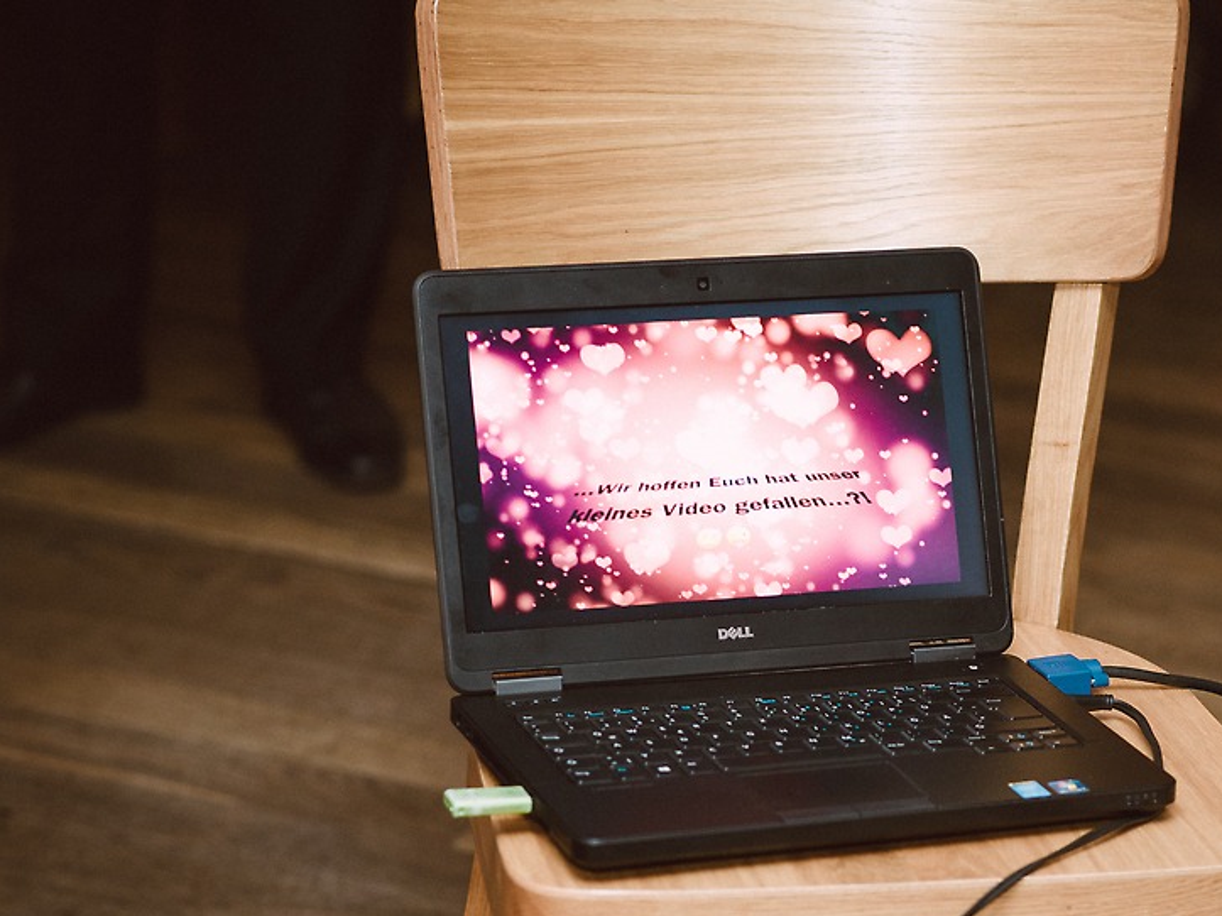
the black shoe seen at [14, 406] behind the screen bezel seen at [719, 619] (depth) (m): 1.6
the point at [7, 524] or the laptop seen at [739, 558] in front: laptop seen at [739, 558]
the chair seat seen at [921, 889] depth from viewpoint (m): 1.4
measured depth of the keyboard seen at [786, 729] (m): 1.5
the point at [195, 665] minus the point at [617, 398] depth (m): 1.1
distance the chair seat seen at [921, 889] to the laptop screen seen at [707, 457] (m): 0.3
